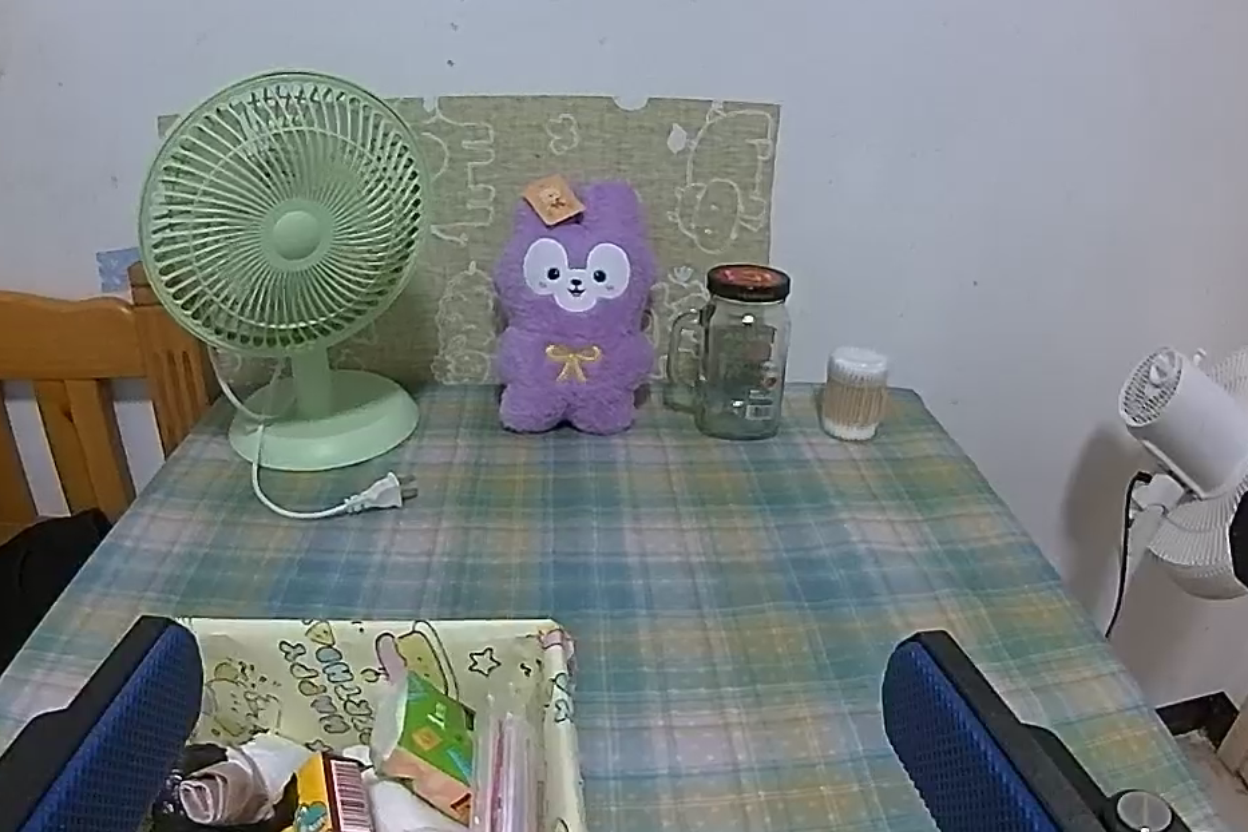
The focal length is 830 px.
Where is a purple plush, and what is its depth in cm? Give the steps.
Location: (577, 351)
Edges: (574, 221), (574, 426)
Span in pixels = 426 - 221 = 205 px
Physical span ~ 17.8 cm
Depth = focal length * physical span / span in pixels = 830 * 17.8 / 205 = 72.1 cm
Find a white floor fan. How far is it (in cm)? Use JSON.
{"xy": [1245, 416], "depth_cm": 61.6}
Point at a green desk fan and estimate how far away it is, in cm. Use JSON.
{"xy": [286, 193], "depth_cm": 54.4}
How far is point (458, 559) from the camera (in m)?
0.55
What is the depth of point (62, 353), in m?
0.79
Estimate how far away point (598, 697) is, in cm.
43.2
